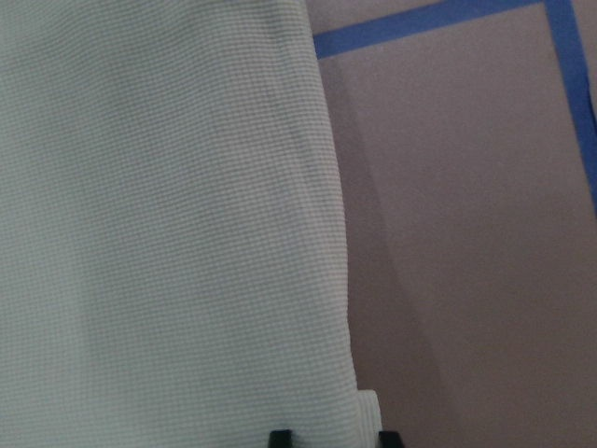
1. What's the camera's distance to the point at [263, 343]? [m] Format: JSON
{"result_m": 0.148}
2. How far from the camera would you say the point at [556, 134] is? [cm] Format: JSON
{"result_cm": 16.6}
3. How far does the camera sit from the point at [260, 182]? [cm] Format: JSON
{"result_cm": 15.5}
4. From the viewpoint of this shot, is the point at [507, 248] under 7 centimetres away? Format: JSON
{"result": false}
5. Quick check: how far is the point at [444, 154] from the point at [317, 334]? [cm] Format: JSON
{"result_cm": 8.6}
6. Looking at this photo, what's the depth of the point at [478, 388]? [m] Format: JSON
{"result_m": 0.166}
